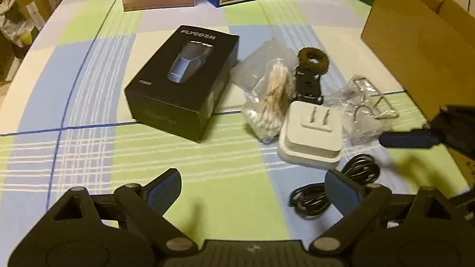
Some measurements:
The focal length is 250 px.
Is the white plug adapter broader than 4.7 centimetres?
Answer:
Yes
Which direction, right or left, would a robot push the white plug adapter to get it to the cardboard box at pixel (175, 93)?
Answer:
Left
